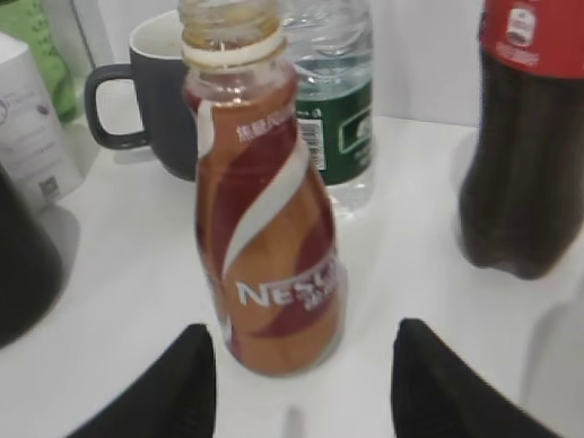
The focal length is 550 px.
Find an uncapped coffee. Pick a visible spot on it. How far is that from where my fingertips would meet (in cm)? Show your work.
Where the fingertips would meet: pixel (305, 366), depth ≈ 12.1 cm
Uncapped coffee: pixel (270, 226), depth ≈ 19.2 cm
Ahead = object depth − fingertip depth = 19.2 − 12.1 = 7.1 cm
Right of the fingertips ≈ -1.3 cm
Down from the fingertips ≈ -3.4 cm
Straight-line distance = √(ahead² + right² + down²) = √(7.1² + (-1.3)² + (-3.4)²) = 8.0 cm
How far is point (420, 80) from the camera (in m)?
0.38
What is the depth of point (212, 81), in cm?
17.3
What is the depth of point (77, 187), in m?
0.37
